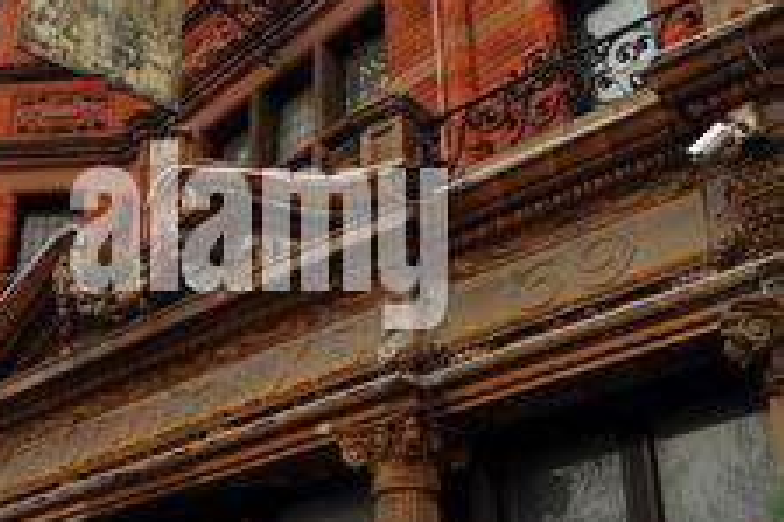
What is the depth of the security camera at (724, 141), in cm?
579.3
